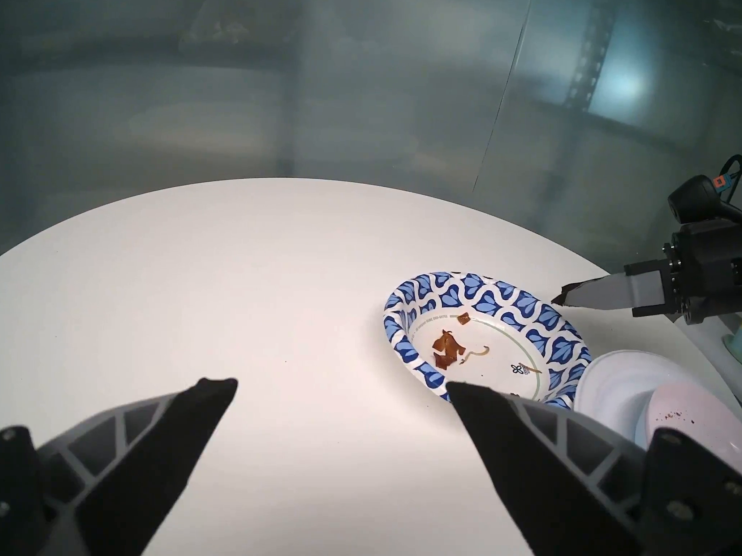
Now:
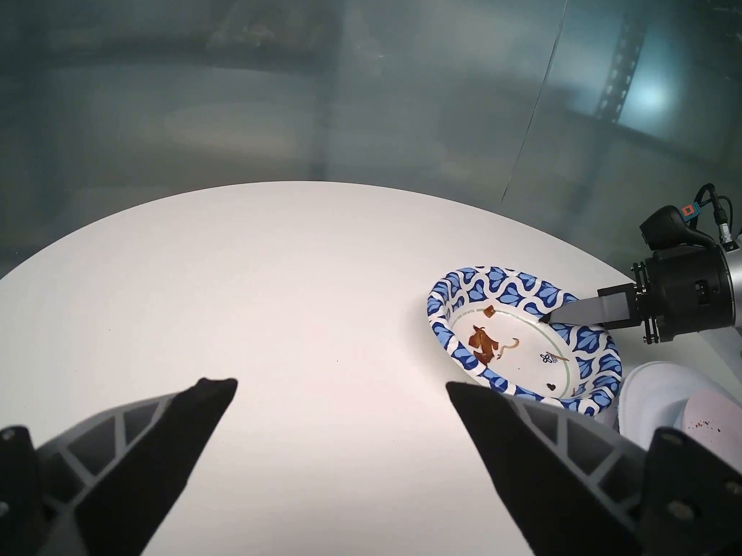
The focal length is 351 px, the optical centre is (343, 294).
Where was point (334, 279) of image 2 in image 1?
[301, 276]
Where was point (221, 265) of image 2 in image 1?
[188, 266]
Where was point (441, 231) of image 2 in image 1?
[411, 225]
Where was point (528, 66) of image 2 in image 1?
[498, 57]
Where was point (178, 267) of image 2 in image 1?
[144, 269]
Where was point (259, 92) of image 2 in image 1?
[227, 89]
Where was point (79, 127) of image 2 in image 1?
[49, 130]
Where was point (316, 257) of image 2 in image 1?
[284, 255]
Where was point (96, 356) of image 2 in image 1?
[62, 362]
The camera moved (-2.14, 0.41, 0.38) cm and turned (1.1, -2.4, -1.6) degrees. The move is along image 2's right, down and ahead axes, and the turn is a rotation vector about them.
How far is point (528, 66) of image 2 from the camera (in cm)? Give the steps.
Match in image 1: (498, 57)
Lens distortion: too large to triangulate
Depth by eye: about 66.4 cm
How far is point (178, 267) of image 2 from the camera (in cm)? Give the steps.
Match in image 1: (144, 269)
Lens distortion: too large to triangulate
Depth by eye: about 37.6 cm
